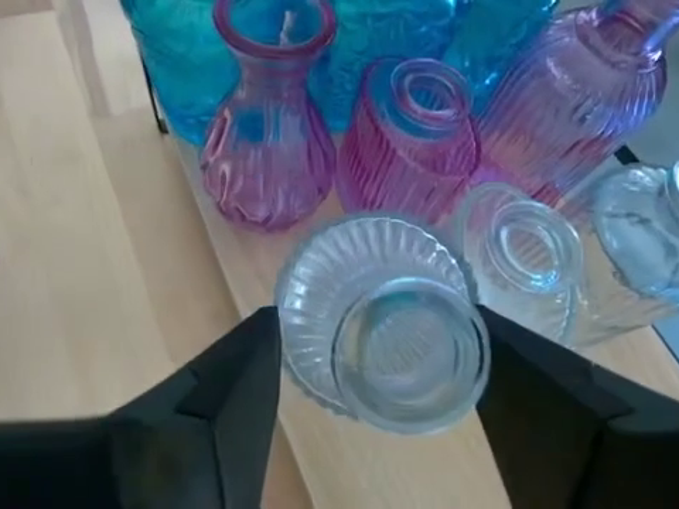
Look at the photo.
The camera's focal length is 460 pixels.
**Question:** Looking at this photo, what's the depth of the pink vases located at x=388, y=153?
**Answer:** 178 millimetres.

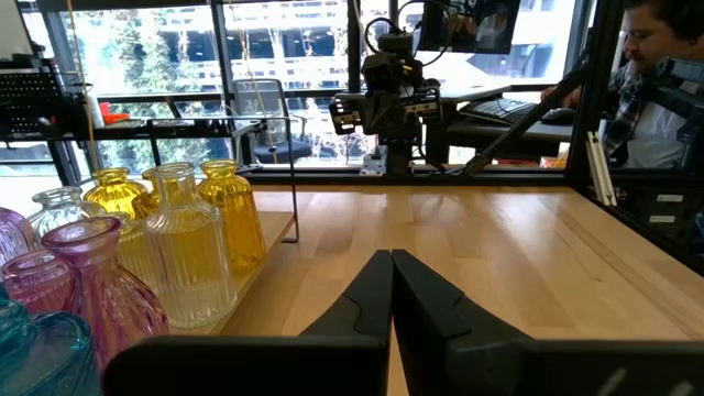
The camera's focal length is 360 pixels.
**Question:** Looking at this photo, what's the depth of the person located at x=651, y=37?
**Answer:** 734 millimetres.

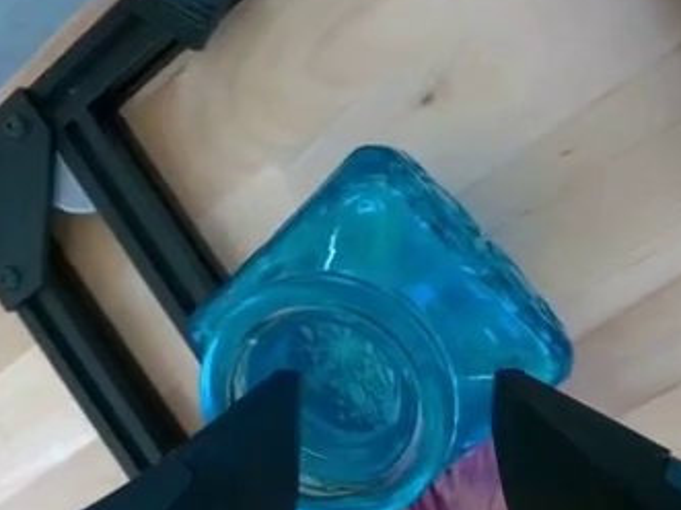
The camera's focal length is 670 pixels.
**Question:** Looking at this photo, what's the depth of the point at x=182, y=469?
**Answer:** 68 millimetres.

